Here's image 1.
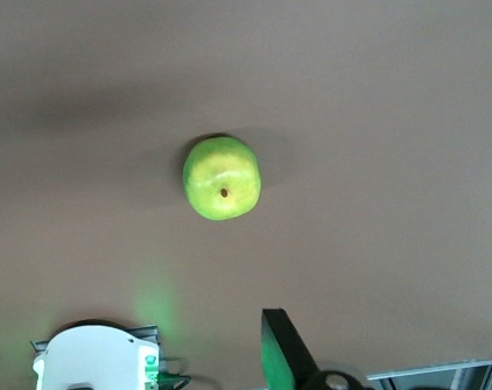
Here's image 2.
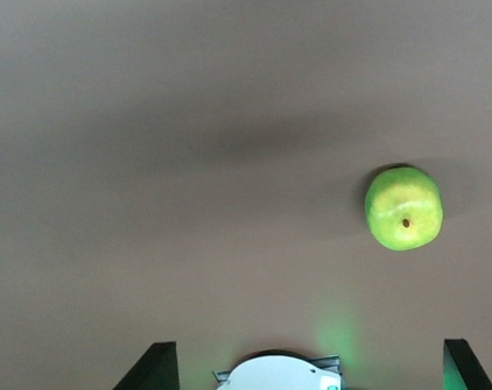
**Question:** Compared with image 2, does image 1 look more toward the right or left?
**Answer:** right

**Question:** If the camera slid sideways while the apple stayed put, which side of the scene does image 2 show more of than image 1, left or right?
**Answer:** left

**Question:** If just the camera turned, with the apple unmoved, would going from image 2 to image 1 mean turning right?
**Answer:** yes

